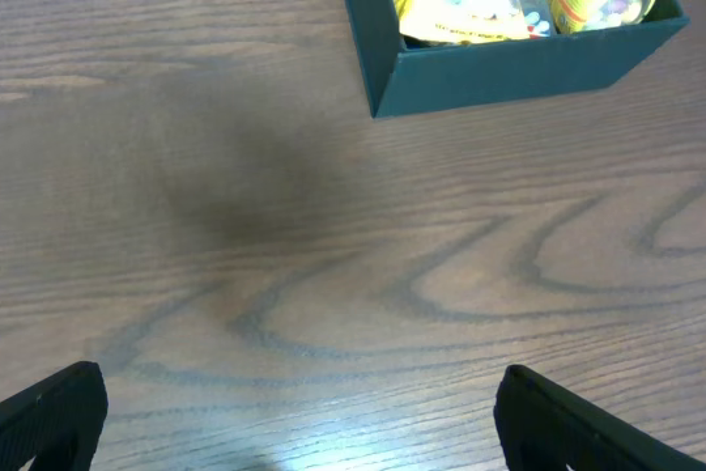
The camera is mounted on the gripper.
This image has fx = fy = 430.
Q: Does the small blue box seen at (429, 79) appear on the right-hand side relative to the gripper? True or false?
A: True
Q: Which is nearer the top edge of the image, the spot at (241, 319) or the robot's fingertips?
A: The spot at (241, 319) is nearer the top of the image than the robot's fingertips.
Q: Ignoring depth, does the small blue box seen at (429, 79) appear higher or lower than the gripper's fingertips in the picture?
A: In the picture, the small blue box seen at (429, 79) appears higher than the gripper's fingertips.
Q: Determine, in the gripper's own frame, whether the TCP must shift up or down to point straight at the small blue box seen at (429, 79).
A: Shift up.
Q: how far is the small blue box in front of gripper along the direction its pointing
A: The small blue box: 240 mm.
